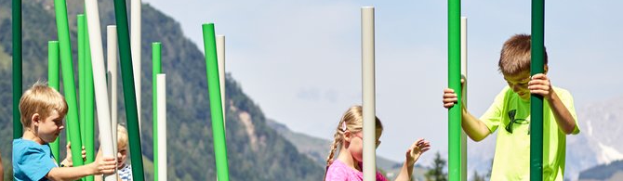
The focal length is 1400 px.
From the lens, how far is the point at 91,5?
6596mm

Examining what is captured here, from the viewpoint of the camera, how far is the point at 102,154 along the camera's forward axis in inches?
255

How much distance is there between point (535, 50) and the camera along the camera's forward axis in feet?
19.3

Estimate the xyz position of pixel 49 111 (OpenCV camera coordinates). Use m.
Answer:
(-1.36, 0.11, 7.23)

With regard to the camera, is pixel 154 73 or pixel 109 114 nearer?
pixel 109 114

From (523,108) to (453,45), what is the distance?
128cm

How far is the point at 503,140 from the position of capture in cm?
724

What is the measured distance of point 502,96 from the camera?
24.1 ft

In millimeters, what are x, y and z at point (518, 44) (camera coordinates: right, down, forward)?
(1041, -234, 7146)

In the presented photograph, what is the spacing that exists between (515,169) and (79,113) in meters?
2.34

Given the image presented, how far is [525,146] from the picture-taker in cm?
712

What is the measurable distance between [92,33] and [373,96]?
4.52 feet

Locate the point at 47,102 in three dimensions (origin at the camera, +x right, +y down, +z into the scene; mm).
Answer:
(-1369, 63, 7227)

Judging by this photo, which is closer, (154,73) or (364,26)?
(364,26)

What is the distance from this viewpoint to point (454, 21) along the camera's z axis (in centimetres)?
604

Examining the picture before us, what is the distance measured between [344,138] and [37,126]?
167cm

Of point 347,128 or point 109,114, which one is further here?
point 347,128

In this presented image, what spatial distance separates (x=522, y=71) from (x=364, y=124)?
4.52 feet

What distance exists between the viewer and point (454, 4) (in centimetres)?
611

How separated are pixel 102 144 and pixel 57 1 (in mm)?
933

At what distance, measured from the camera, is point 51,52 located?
818 centimetres
